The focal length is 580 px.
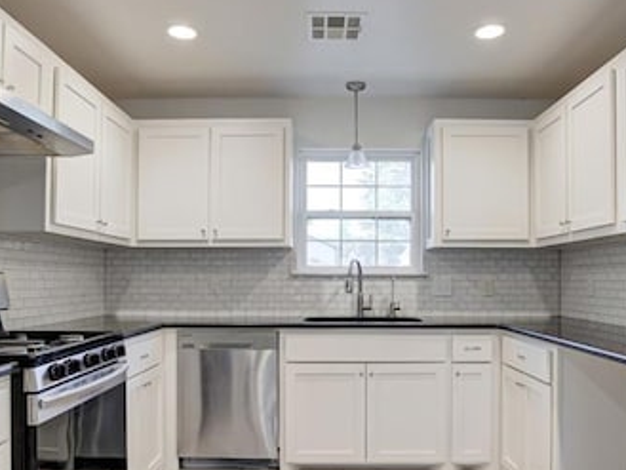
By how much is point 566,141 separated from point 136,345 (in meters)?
2.62

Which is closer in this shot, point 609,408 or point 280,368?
point 609,408

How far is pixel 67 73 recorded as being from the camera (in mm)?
3133

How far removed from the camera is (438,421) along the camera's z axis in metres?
3.43

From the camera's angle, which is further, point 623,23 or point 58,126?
point 623,23

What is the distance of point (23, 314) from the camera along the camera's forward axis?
3.26 metres

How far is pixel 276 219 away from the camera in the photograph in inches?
155

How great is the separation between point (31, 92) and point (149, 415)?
175 cm

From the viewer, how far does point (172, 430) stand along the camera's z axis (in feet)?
11.7

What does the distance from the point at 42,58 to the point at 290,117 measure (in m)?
1.79

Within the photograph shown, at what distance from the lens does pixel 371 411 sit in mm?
3467

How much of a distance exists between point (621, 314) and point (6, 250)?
11.0 ft

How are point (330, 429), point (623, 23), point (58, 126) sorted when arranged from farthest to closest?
1. point (330, 429)
2. point (623, 23)
3. point (58, 126)

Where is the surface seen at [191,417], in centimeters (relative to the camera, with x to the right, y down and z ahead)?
(-74, 113, 358)

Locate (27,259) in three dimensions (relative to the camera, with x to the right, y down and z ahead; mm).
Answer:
(-1538, 150, 3363)

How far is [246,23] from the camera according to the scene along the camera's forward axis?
124 inches

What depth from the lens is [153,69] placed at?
3847 millimetres

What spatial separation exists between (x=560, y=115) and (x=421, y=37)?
3.03ft

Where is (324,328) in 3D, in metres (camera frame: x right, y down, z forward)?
(0.08, 0.57, 3.53)

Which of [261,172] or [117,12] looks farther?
[261,172]

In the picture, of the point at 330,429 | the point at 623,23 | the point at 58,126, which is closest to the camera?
the point at 58,126

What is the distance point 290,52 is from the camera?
11.4 ft

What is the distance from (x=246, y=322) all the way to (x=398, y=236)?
1.33 meters
